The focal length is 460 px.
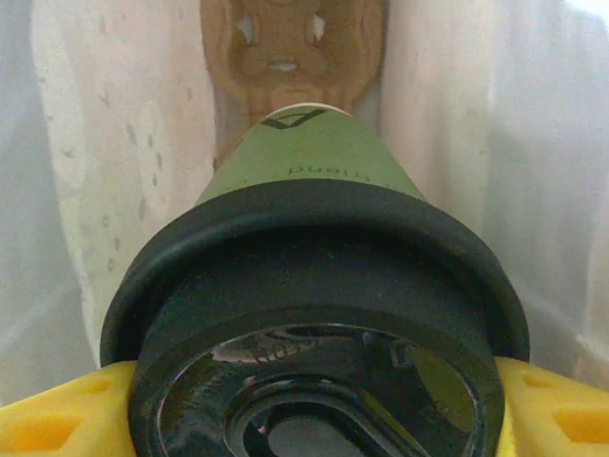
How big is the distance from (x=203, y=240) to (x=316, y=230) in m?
0.019

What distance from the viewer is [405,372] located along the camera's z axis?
7.3 centimetres

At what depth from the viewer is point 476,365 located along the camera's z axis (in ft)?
0.233

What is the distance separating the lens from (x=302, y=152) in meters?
0.108

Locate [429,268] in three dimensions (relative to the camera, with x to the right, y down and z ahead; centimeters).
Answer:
(2.2, 0.7, 8.0)

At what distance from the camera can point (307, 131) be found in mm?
126

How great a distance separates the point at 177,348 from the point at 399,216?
0.136 feet

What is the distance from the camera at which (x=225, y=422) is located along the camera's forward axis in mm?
78

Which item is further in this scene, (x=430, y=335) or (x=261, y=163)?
(x=261, y=163)

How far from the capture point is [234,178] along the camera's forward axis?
0.102 meters

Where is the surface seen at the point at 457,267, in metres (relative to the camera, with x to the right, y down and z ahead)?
(0.027, 0.007, 0.082)

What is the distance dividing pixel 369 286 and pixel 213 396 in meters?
0.031

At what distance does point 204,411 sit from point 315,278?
30 millimetres

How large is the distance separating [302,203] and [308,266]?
0.011 meters

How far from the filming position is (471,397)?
0.074m

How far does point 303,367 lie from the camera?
7.3cm

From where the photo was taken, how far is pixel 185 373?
0.073m

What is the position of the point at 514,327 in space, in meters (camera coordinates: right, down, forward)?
(0.040, 0.019, 0.088)

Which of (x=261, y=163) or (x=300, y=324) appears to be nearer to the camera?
(x=300, y=324)
